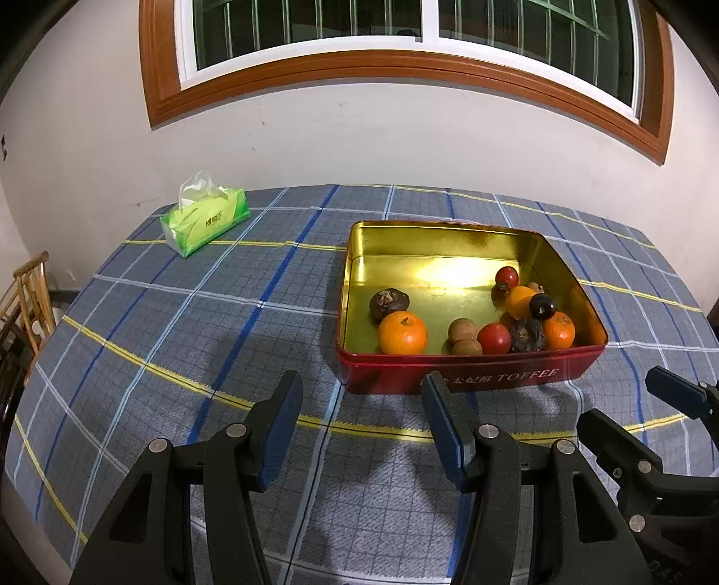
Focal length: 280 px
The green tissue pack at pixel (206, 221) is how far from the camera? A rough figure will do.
~35 centimeters.
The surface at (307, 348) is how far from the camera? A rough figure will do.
~24 centimeters.
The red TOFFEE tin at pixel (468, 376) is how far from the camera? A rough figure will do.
~18 centimeters.
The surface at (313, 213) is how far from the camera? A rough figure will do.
~42 centimeters.
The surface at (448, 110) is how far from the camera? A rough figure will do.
~47 centimeters.
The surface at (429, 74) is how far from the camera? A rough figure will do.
~41 centimeters.
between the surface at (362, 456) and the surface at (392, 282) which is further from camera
The surface at (392, 282).
